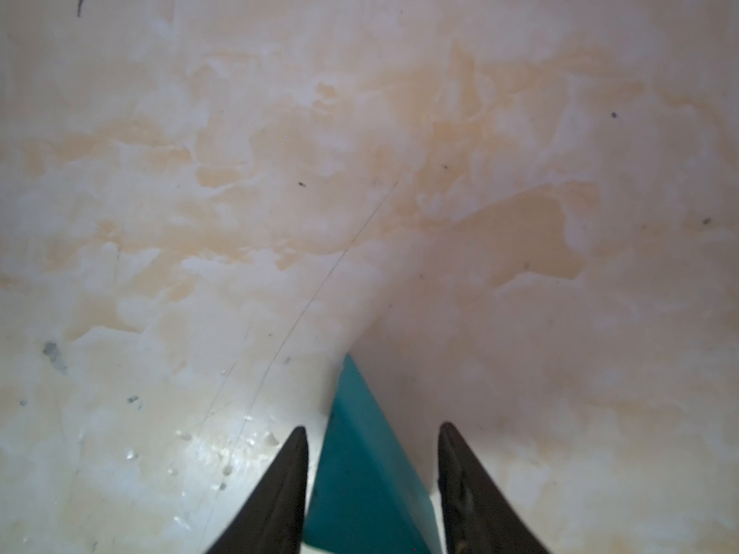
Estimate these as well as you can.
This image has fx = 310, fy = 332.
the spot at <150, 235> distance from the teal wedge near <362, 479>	10.1 centimeters
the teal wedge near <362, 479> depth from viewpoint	8.1 centimeters
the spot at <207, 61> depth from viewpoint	10.2 centimeters
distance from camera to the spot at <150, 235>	10.7 centimeters
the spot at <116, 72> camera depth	10.3 centimeters
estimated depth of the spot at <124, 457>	11.3 centimeters
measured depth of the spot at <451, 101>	10.1 centimeters
